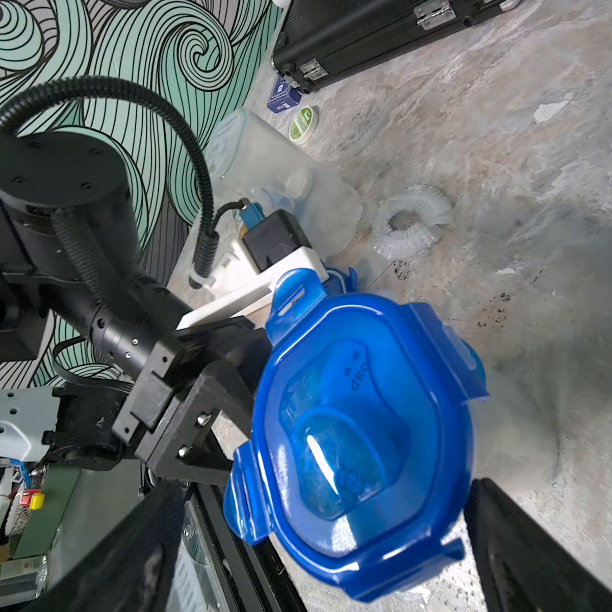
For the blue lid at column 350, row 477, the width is 7.0 cm.
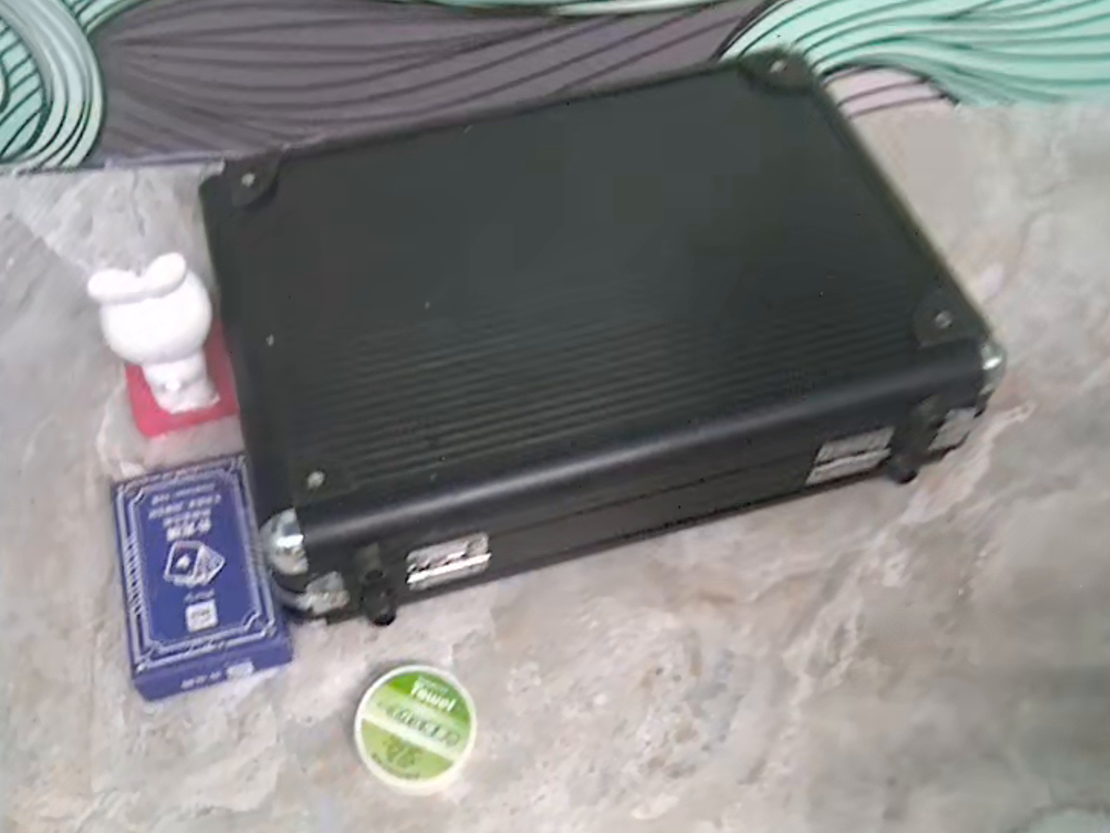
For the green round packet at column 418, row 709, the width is 4.6 cm.
